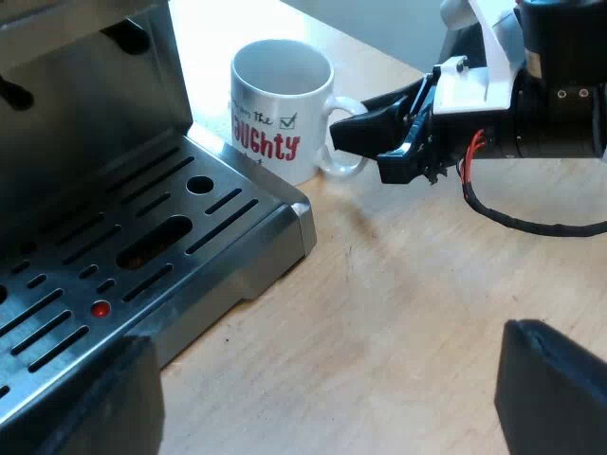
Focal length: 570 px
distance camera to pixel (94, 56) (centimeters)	34.7
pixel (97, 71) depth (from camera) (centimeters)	35.5
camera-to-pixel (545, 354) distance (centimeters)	9.8
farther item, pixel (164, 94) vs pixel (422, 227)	pixel (422, 227)
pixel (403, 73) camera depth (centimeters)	63.1
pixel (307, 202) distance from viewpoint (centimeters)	41.3
